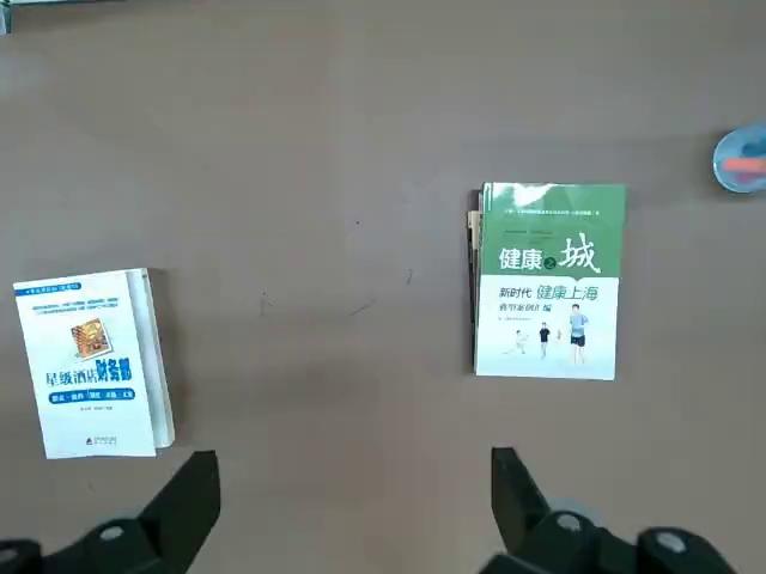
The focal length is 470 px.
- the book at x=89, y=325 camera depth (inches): 22.8
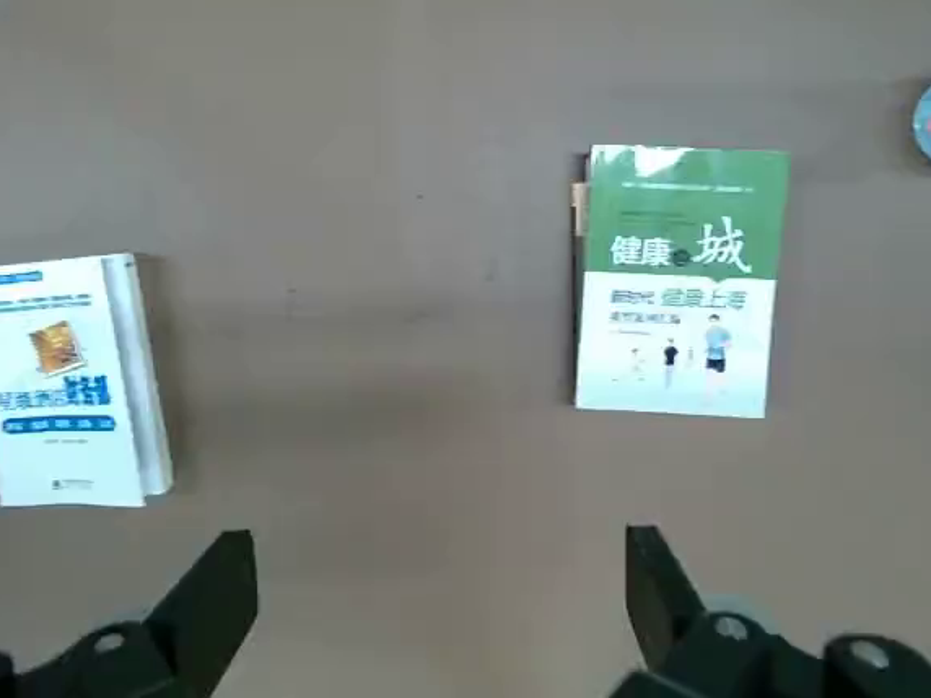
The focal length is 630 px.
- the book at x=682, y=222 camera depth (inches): 21.8
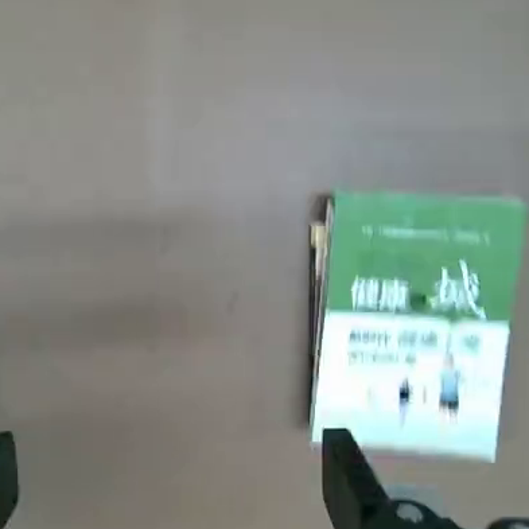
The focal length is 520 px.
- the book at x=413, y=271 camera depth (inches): 18.6
